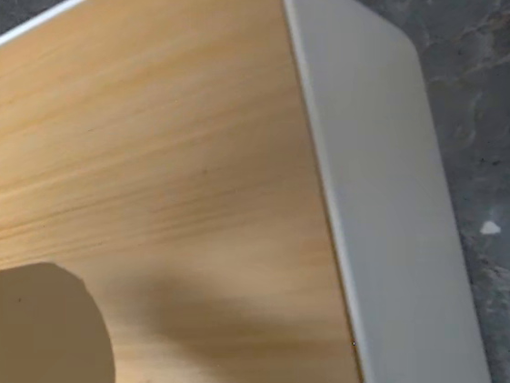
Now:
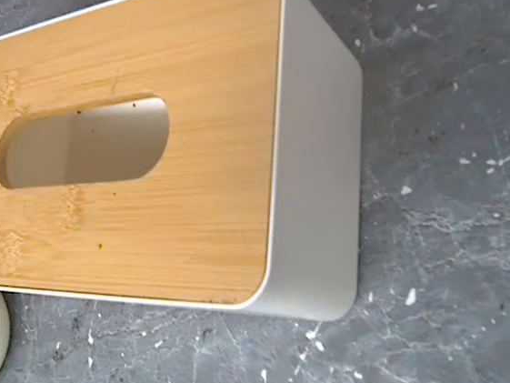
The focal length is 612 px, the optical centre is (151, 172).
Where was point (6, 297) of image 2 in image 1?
out of view
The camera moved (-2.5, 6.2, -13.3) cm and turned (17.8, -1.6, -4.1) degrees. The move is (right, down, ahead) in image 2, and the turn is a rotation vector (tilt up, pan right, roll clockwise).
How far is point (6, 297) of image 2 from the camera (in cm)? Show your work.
Same point in image 1: out of view, so can't triangulate
Depth by eye ≈ 43.7 cm
